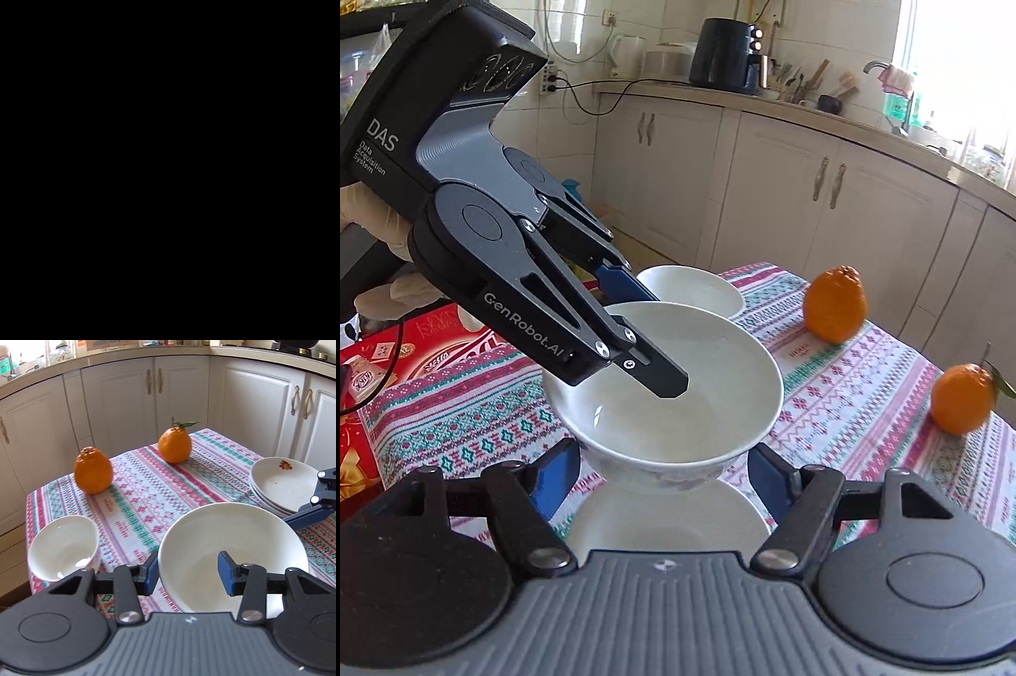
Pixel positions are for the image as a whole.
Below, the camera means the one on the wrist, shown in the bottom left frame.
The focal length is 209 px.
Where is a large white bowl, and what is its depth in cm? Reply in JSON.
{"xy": [232, 542], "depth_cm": 18.1}
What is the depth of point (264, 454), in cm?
105.8
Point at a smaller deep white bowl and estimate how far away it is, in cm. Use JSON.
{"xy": [63, 550], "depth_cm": 26.3}
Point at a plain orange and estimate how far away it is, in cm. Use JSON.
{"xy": [93, 470], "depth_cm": 34.7}
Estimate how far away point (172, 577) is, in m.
0.143
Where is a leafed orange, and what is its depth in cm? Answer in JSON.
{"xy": [175, 445], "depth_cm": 43.8}
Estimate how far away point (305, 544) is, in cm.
30.1
